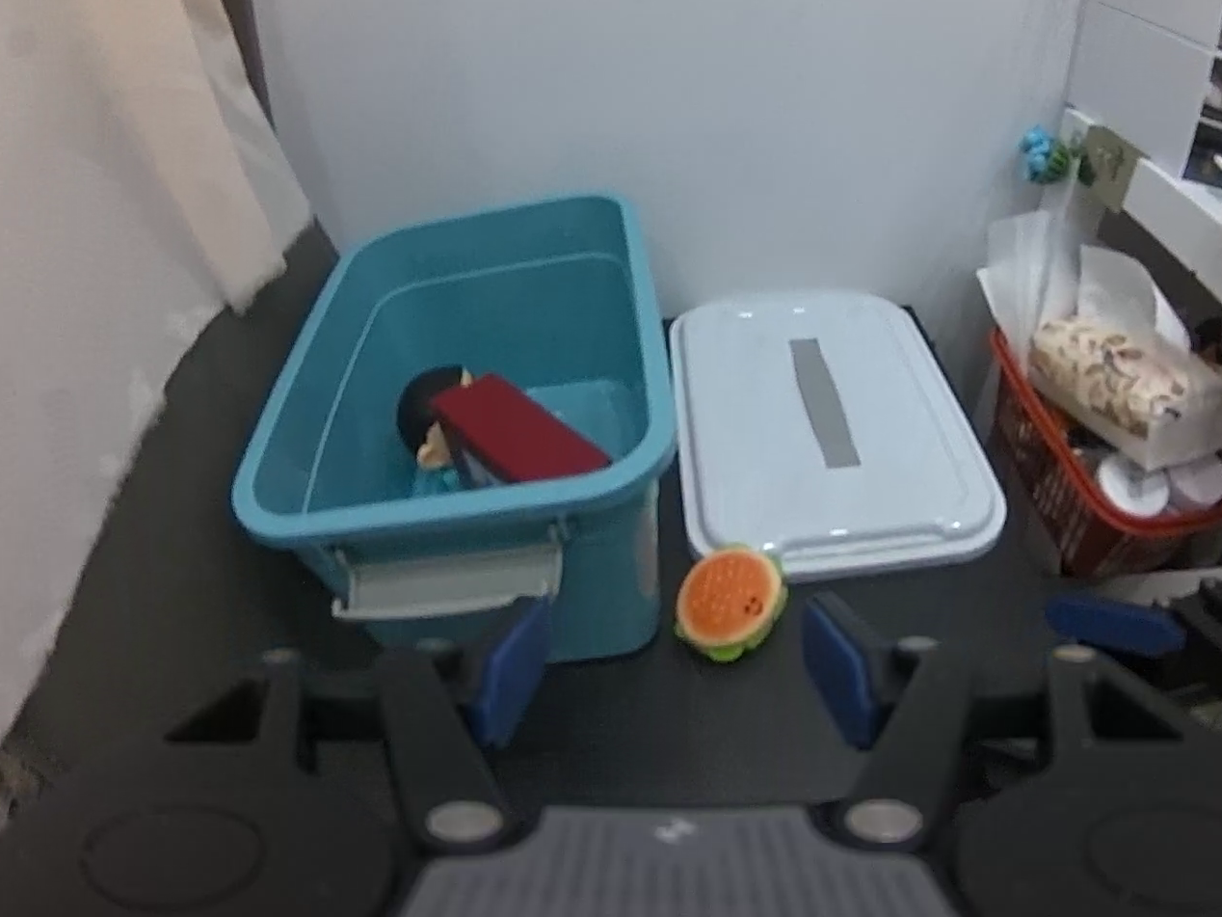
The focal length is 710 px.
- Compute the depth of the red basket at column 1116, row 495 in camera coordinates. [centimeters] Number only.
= 37.5
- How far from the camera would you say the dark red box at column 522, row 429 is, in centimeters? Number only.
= 34.7
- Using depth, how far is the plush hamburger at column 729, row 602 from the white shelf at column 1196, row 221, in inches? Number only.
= 14.1
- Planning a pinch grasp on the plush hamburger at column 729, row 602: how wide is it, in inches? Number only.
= 2.1
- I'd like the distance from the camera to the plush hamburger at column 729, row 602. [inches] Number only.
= 14.4
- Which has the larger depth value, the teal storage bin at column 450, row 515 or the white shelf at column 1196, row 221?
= white shelf
